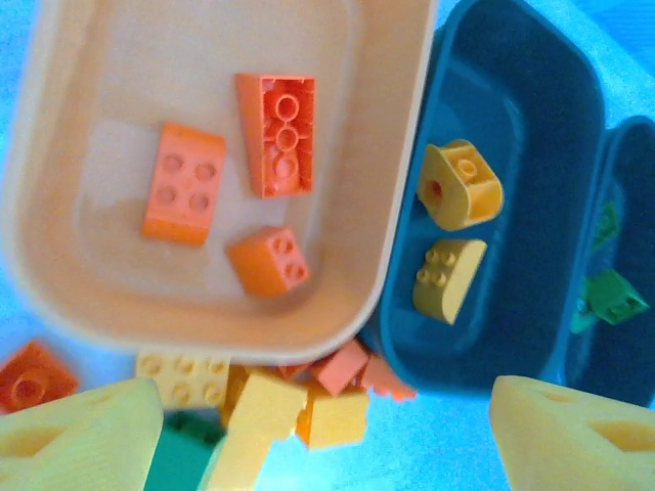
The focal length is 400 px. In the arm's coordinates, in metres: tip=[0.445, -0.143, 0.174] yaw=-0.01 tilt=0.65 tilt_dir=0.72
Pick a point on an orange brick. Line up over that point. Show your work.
Orange brick: at (269, 263)
Where the gripper would land: (197, 307)
Error right in the picture ~ 0.036 m
Error up in the picture ~ 0.022 m
Picture right, in the arm's axes = (cos(yaw), sin(yaw)) = (cos(-0.01), sin(-0.01)) = (1.000, -0.010)
Picture up, in the arm's axes = (-sin(yaw), cos(yaw)) = (0.010, 1.000)
Move = error right * picture right + error up * picture up = 0.036 * (1.000, -0.010) + 0.022 * (0.010, 1.000) = (0.036, 0.022) m
Goal = tip + move = (0.445, -0.143) + (0.036, 0.022) = (0.481, -0.121) m
Distance to move = sqrt(0.036**2 + 0.022**2) = 0.042 m
Lined up before moving (within 0.02 m)? 0.042 >= 0.02, so no
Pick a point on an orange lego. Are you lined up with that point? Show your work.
Orange lego: at (191, 153)
Where the gripper would land: (197, 307)
Error right in the picture ~ -0.003 m
Error up in the picture ~ 0.078 m
Picture right, in the arm's axes = (cos(yaw), sin(yaw)) = (cos(-0.01), sin(-0.01)) = (1.000, -0.010)
Picture up, in the arm's axes = (-sin(yaw), cos(yaw)) = (0.010, 1.000)
Move = error right * picture right + error up * picture up = -0.003 * (1.000, -0.010) + 0.078 * (0.010, 1.000) = (-0.002, 0.078) m
Goal = tip + move = (0.445, -0.143) + (-0.002, 0.078) = (0.443, -0.065) m
Distance to move = sqrt((-0.002)**2 + 0.078**2) = 0.078 m
Lined up (within 0.02 m)? 0.078 >= 0.02, so no
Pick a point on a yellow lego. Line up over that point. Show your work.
Yellow lego: at (444, 280)
Where the gripper would land: (197, 307)
Error right in the picture ~ 0.162 m
Error up in the picture ~ 0.004 m
Picture right, in the arm's axes = (cos(yaw), sin(yaw)) = (cos(-0.01), sin(-0.01)) = (1.000, -0.010)
Picture up, in the arm's axes = (-sin(yaw), cos(yaw)) = (0.010, 1.000)
Move = error right * picture right + error up * picture up = 0.162 * (1.000, -0.010) + 0.004 * (0.010, 1.000) = (0.162, 0.002) m
Goal = tip + move = (0.445, -0.143) + (0.162, 0.002) = (0.607, -0.141) m
Distance to move = sqrt(0.162**2 + 0.002**2) = 0.162 m
Lined up before moving (within 0.02 m)? 0.162 >= 0.02, so no
